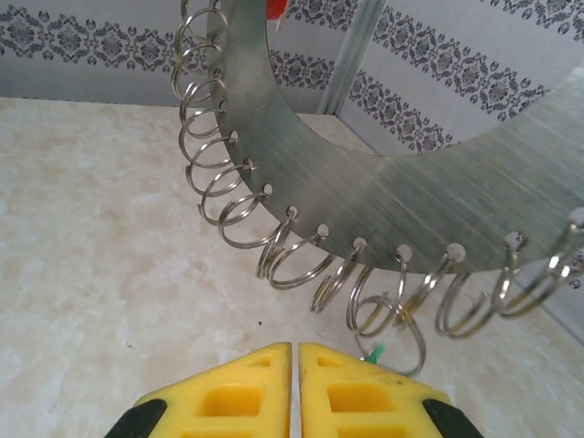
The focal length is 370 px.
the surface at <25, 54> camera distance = 21.8 inches
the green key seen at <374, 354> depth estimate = 14.2 inches
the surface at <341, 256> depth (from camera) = 3.8 inches
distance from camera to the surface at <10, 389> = 10.2 inches
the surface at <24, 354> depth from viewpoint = 11.0 inches
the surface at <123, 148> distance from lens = 20.2 inches
